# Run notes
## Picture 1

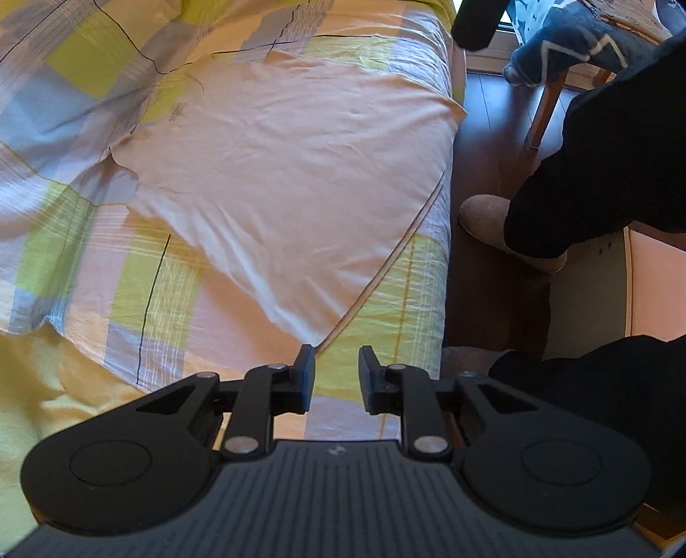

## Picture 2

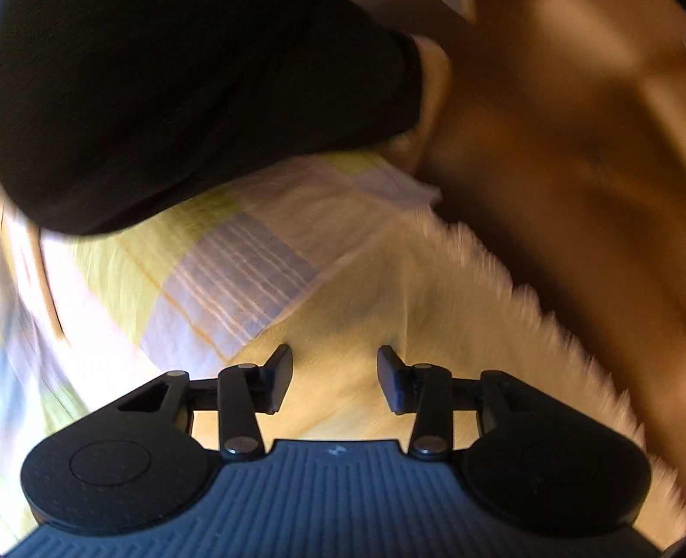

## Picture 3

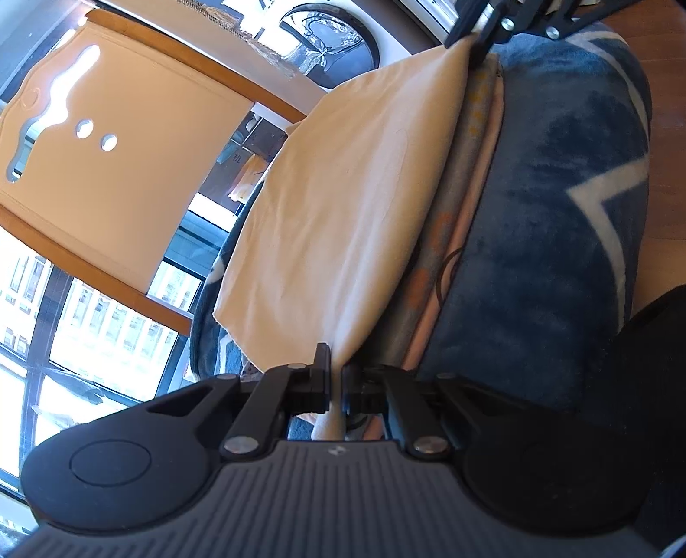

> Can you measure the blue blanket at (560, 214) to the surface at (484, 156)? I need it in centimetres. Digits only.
5.6
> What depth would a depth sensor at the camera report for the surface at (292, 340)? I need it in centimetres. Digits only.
18.0
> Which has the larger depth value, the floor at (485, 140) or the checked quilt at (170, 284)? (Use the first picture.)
floor
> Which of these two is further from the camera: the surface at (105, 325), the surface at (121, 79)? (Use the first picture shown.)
surface at (121, 79)
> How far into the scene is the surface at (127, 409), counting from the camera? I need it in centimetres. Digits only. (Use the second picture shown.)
7.1
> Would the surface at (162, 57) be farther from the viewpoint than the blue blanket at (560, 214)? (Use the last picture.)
yes
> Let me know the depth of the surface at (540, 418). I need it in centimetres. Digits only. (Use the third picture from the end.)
6.3
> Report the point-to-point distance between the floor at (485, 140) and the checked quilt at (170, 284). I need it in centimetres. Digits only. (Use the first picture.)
85.9
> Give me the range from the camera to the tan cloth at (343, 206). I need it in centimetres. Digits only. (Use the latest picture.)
18.4
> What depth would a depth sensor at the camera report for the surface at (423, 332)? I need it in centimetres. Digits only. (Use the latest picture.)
14.6
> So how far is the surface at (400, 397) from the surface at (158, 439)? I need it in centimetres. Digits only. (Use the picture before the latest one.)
7.6
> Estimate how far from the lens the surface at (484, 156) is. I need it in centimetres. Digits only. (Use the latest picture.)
15.7
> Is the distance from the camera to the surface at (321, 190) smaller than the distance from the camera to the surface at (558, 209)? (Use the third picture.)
no
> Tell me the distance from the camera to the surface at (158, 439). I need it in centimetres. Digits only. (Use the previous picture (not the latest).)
5.6
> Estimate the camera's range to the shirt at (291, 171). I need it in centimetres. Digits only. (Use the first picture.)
35.1
